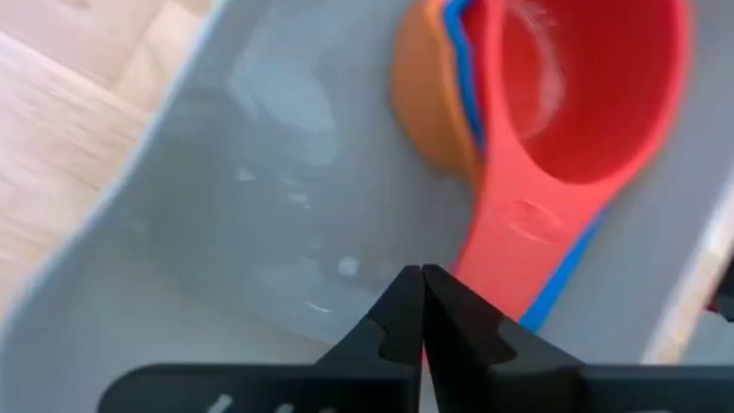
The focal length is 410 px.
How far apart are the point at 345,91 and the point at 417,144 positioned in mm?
33

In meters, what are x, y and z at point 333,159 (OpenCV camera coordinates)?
(-0.012, -0.017, 0.150)

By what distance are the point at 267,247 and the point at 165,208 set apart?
36 millimetres

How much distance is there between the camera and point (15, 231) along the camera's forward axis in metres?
0.120

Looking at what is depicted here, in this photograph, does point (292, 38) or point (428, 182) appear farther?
point (428, 182)

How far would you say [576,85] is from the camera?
0.513 ft

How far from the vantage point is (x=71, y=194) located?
124 millimetres

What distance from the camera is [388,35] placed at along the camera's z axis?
0.491 feet

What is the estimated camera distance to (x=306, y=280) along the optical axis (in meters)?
0.154

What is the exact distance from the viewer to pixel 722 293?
1057 mm

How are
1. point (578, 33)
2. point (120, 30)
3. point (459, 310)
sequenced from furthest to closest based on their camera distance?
point (578, 33)
point (120, 30)
point (459, 310)

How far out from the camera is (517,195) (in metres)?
0.114

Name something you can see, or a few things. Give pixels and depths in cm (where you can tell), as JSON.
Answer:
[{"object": "orange cup", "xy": [423, 97]}, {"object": "basket", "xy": [216, 172], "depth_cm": 13.7}]

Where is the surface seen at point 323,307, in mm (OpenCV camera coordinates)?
(-17, 39, 158)

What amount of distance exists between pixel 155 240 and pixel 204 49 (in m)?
0.064

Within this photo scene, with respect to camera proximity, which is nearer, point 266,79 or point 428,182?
point 266,79

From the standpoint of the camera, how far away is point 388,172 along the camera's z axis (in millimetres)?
158

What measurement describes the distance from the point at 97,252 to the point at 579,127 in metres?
0.173
